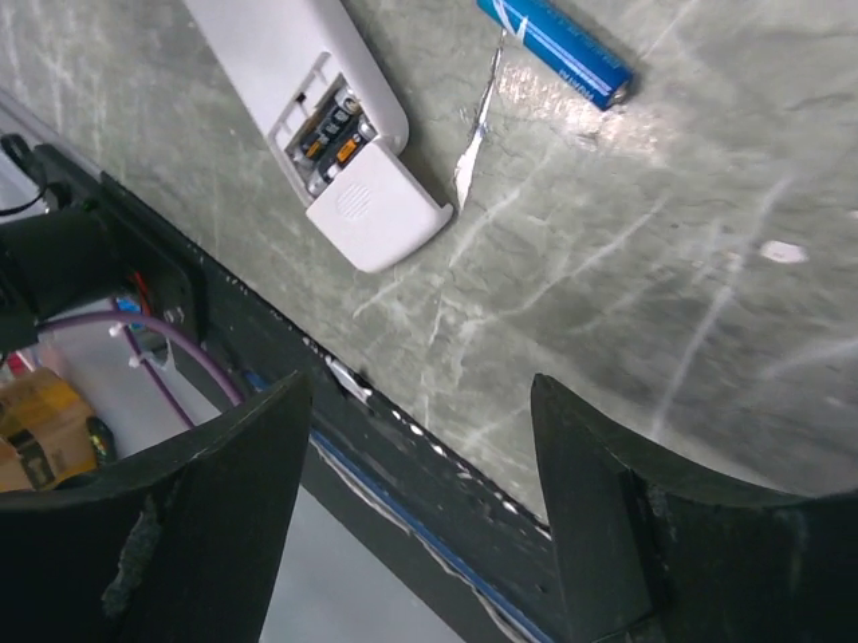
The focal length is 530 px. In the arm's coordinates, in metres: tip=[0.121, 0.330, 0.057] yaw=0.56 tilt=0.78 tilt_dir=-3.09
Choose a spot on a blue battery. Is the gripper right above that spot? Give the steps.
Blue battery: at (543, 27)
Going straight down, the gripper lands at: (507, 325)
Gap right in the image ≈ 0.010 m
Gap up in the image ≈ 0.088 m
Image right, in the arm's axes = (cos(yaw), sin(yaw)) = (cos(0.56), sin(0.56)) = (0.847, 0.531)
Image up, in the arm's axes = (-sin(yaw), cos(yaw)) = (-0.531, 0.847)
Move = gap right * image right + gap up * image up = 0.010 * (0.847, 0.531) + 0.088 * (-0.531, 0.847) = (-0.038, 0.080) m
Target = tip + move = (0.121, 0.330) + (-0.038, 0.080) = (0.083, 0.410) m
Length of the move = sqrt((-0.038)^2 + 0.080^2) = 0.089 m
Lined up (within 0.02 m)? 0.089 >= 0.02, so no
